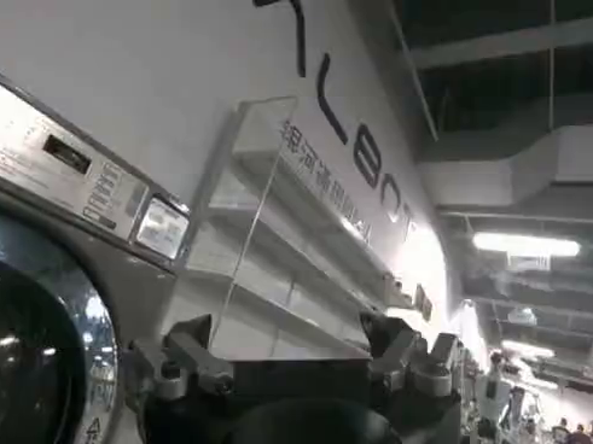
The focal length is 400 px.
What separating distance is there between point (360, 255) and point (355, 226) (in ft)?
0.921

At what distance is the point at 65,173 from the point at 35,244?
101 mm

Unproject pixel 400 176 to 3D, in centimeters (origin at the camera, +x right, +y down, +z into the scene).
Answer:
(73.1, -31.9, 285.2)

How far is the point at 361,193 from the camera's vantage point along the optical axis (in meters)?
2.425

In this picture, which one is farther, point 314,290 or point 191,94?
point 314,290

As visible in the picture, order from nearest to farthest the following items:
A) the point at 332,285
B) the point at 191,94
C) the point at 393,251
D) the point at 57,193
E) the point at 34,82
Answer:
the point at 57,193, the point at 34,82, the point at 191,94, the point at 332,285, the point at 393,251

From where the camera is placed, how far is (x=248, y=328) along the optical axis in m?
1.696

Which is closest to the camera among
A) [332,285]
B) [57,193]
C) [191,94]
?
[57,193]

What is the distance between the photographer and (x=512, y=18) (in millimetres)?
2230

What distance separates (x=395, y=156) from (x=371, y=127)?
14.96 inches

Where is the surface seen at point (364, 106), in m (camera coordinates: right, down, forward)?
(0.402, -0.690, 2.403)

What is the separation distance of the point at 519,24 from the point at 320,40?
109.6 cm

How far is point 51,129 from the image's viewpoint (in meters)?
0.484

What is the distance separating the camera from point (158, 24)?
51.34 inches

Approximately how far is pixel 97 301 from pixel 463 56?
8.310ft

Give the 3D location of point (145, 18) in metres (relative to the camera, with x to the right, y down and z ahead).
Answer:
(-0.496, -0.668, 1.262)

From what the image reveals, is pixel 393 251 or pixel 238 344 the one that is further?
pixel 393 251

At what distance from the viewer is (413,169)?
118.93 inches

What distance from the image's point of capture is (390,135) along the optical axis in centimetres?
269.8

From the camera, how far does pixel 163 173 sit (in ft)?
4.469

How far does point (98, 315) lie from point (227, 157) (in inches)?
41.50

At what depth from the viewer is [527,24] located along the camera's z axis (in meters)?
2.170

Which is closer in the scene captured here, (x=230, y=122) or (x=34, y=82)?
(x=34, y=82)
